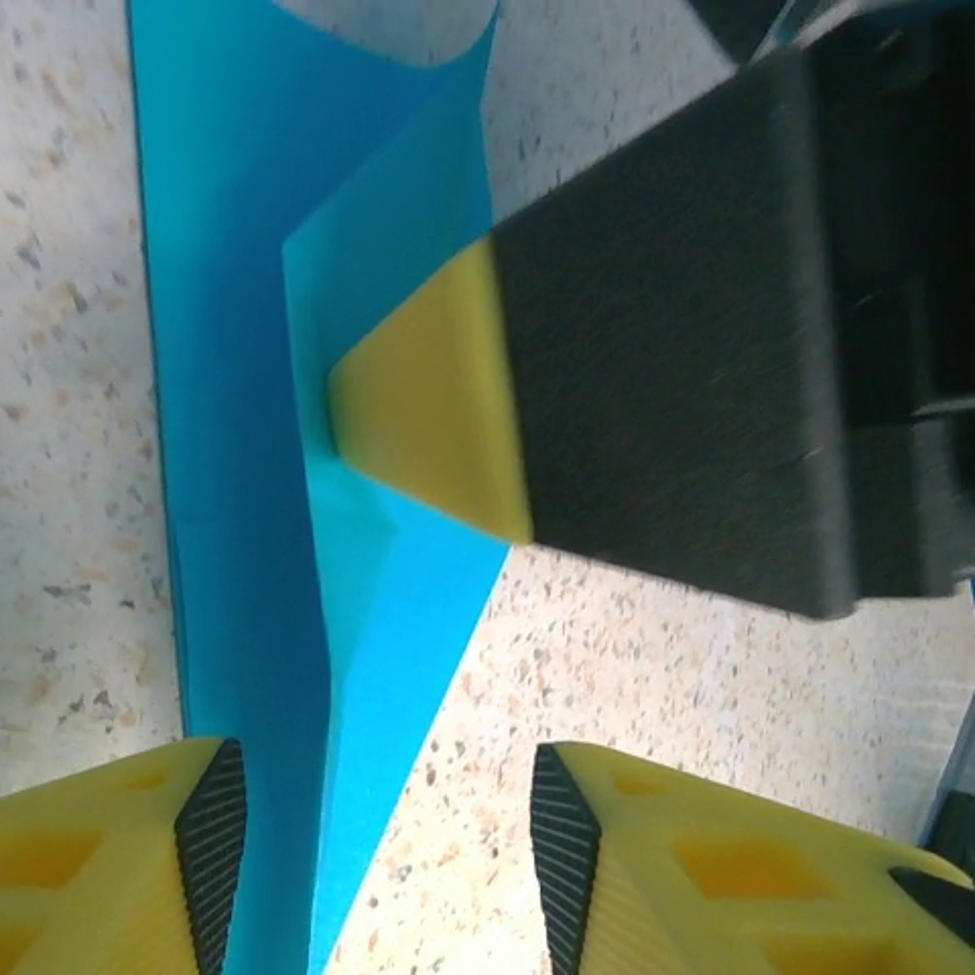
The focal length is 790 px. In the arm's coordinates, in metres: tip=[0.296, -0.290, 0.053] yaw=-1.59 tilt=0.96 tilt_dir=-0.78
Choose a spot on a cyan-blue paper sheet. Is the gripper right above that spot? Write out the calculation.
Cyan-blue paper sheet: at (311, 167)
Where the gripper would land: (198, 736)
Gap right in the picture ~ 0.019 m
Gap up in the picture ~ 0.104 m
Picture right, in the arm's axes = (cos(yaw), sin(yaw)) = (cos(-1.59), sin(-1.59)) = (-0.019, -1.000)
Picture up, in the arm's axes = (-sin(yaw), cos(yaw)) = (1.000, -0.019)
Move = gap right * picture right + gap up * picture up = 0.019 * (-0.019, -1.000) + 0.104 * (1.000, -0.019) = (0.104, -0.021) m
Target = tip + move = (0.296, -0.290) + (0.104, -0.021) = (0.400, -0.311) m
Length of the move = sqrt(0.104**2 + (-0.021)**2) = 0.106 m
Lined up (within 0.02 m)? 0.106 >= 0.02, so no
